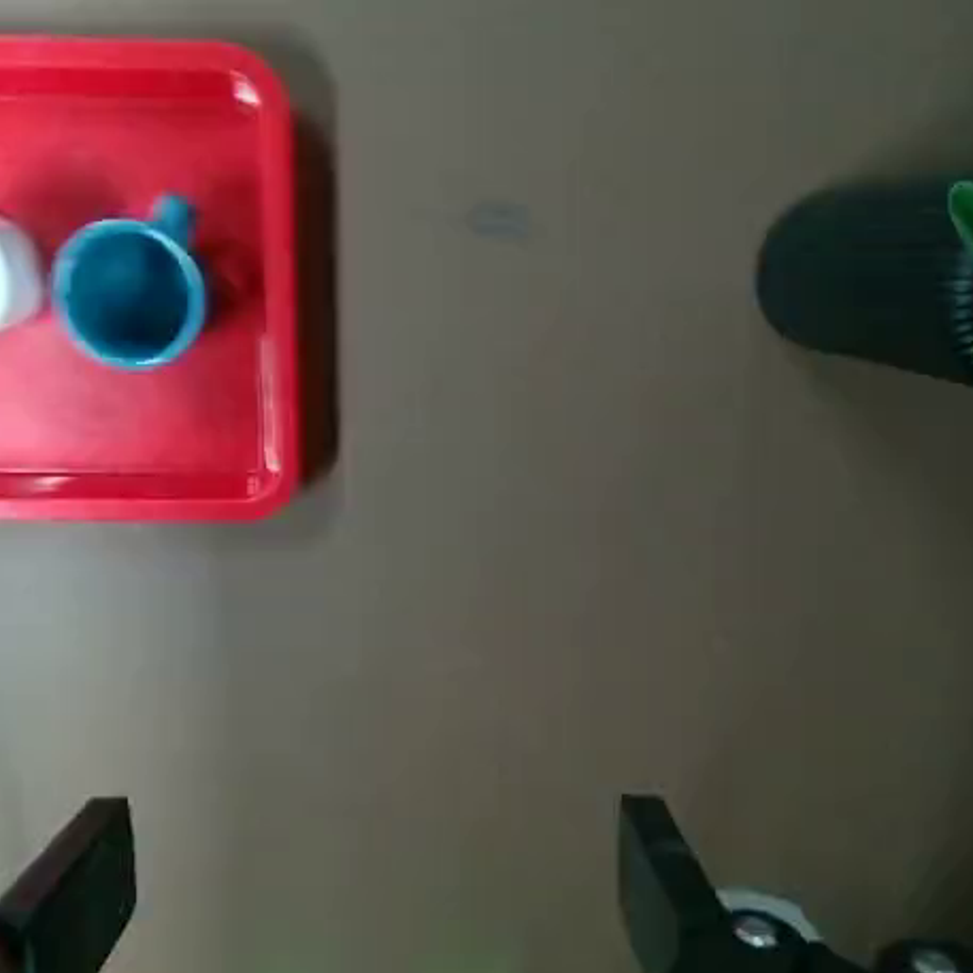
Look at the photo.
required lateral move for the handle near (173, 213) - Left.
the blue cup near (130, 297) alignment move from the tool axis - 17cm left / 14cm up.
remaining fingertip advance to the blue cup near (130, 297) - 35cm.
the handle near (173, 213) offset above or below gripper aim (wrist camera) - 18cm up.
depth to the handle near (173, 213) - 43cm.
